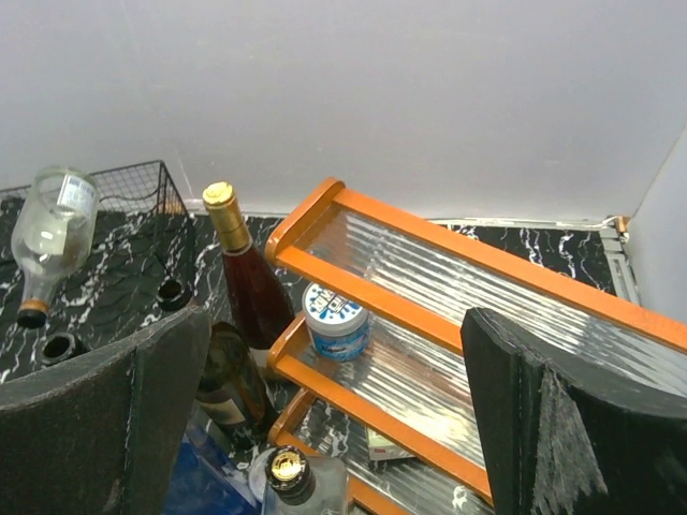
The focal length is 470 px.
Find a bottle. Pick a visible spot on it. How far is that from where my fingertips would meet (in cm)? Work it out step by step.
Where the fingertips would meet: pixel (335, 317), depth ≈ 14.9 cm
Bottle: pixel (54, 225), depth ≈ 61.8 cm
Forward = object depth − fingertip depth = 61.8 − 14.9 = 46.9 cm
Right of the fingertips ≈ -40.2 cm
Down from the fingertips ≈ -6.7 cm
Distance = √(forward² + right² + down²) = √(46.9² + (-40.2)² + (-6.7)²) = 62.1 cm
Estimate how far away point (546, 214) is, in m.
0.811
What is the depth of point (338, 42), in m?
0.629
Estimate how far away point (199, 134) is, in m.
0.766
